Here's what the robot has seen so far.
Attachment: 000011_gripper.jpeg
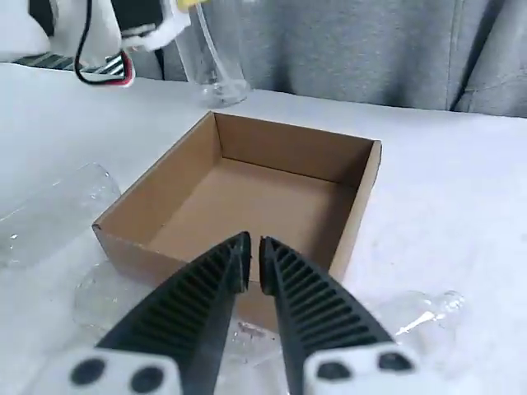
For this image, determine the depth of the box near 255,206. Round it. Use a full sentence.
The camera sees the box near 255,206 at a depth of 31 cm.

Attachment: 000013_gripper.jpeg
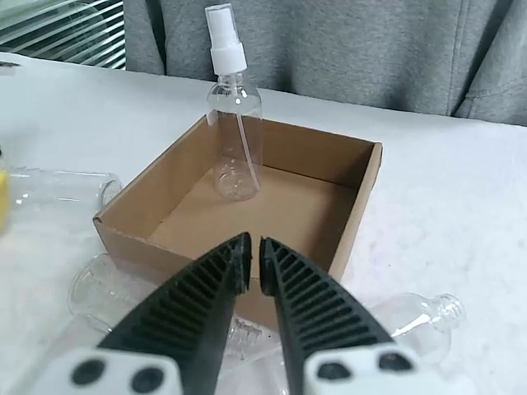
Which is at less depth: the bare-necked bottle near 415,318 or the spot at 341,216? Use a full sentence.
Looking at the bare-necked bottle near 415,318 and the spot at 341,216, what sits nearer the lens is the bare-necked bottle near 415,318.

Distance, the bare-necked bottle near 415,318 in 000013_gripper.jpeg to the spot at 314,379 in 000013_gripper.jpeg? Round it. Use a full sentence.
The direct distance between the bare-necked bottle near 415,318 in 000013_gripper.jpeg and the spot at 314,379 in 000013_gripper.jpeg works out to 18 cm.

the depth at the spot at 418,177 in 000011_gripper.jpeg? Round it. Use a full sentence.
The image puts the spot at 418,177 in 000011_gripper.jpeg at a depth of 33 cm.

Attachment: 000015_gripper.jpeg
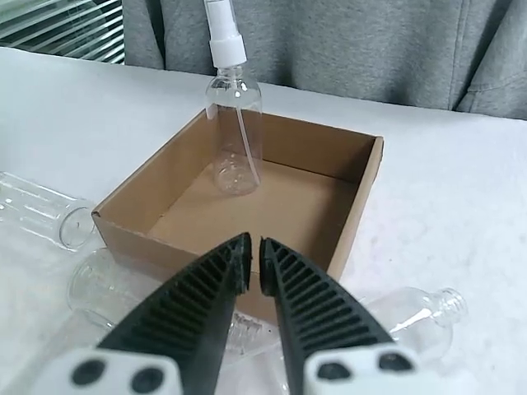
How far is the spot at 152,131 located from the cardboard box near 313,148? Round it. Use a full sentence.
From the spot at 152,131 to the cardboard box near 313,148 it is 18 cm.

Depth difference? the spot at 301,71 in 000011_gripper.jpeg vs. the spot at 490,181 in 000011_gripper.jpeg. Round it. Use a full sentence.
Taking the spot at 490,181 in 000011_gripper.jpeg as the reference, the spot at 301,71 in 000011_gripper.jpeg is farther away by 10 cm.

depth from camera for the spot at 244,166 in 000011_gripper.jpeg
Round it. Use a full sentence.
The distance between the camera and the spot at 244,166 in 000011_gripper.jpeg comes out to 34 cm.

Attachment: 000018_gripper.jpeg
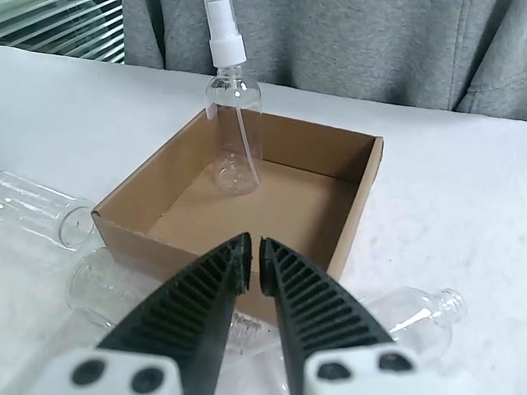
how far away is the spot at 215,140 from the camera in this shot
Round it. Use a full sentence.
The distance between the camera and the spot at 215,140 comes out to 32 cm.

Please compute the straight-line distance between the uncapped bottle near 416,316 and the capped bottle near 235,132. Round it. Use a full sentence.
The estimated distance from the capped bottle near 235,132 to the uncapped bottle near 416,316 is 18 cm.

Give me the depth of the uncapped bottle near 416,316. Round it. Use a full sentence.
The range from the camera to the uncapped bottle near 416,316 is 23 cm.

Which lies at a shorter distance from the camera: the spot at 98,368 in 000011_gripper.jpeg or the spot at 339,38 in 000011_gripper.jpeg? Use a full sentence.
Weighing the spot at 98,368 in 000011_gripper.jpeg against the spot at 339,38 in 000011_gripper.jpeg for camera distance, the nearer is the spot at 98,368 in 000011_gripper.jpeg.

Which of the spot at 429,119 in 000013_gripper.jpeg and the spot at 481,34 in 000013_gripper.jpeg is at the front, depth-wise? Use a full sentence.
Looking at the spot at 429,119 in 000013_gripper.jpeg and the spot at 481,34 in 000013_gripper.jpeg, the camera sits closer to the spot at 481,34 in 000013_gripper.jpeg.

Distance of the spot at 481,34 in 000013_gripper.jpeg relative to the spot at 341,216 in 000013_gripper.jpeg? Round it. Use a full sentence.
The spot at 481,34 in 000013_gripper.jpeg lies at a distance from the spot at 341,216 in 000013_gripper.jpeg of about 22 cm.

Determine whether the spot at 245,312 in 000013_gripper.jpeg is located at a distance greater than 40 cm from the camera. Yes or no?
No.

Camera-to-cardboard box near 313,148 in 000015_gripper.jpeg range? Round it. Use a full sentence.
The scene depth at the cardboard box near 313,148 in 000015_gripper.jpeg is 31 cm.

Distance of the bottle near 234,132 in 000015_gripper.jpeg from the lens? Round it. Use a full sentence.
The camera sees the bottle near 234,132 in 000015_gripper.jpeg at a depth of 28 cm.

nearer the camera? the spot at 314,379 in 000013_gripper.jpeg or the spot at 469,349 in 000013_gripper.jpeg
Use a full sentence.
Looking at the spot at 314,379 in 000013_gripper.jpeg and the spot at 469,349 in 000013_gripper.jpeg, what sits nearer the lens is the spot at 314,379 in 000013_gripper.jpeg.

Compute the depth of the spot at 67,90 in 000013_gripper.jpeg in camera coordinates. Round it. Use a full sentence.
The distance between the lens and the spot at 67,90 in 000013_gripper.jpeg is 48 cm.

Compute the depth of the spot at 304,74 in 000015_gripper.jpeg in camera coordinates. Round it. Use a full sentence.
The range from the camera to the spot at 304,74 in 000015_gripper.jpeg is 43 cm.

